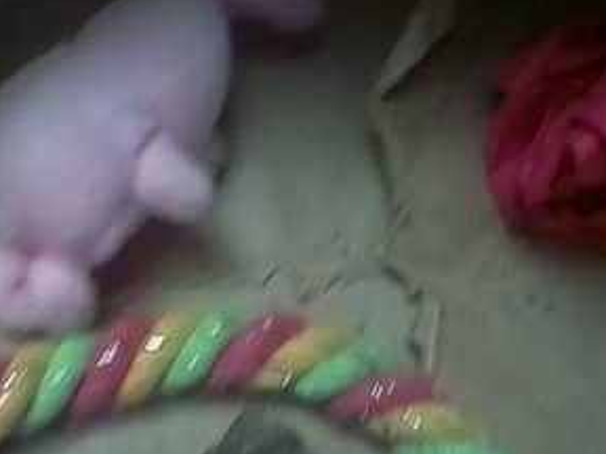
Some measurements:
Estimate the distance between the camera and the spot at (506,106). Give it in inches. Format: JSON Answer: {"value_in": 6.5}
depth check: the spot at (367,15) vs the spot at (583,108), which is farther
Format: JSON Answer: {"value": "spot at (367,15)"}
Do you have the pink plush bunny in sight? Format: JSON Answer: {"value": true}
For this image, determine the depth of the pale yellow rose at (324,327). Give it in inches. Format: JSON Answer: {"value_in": null}
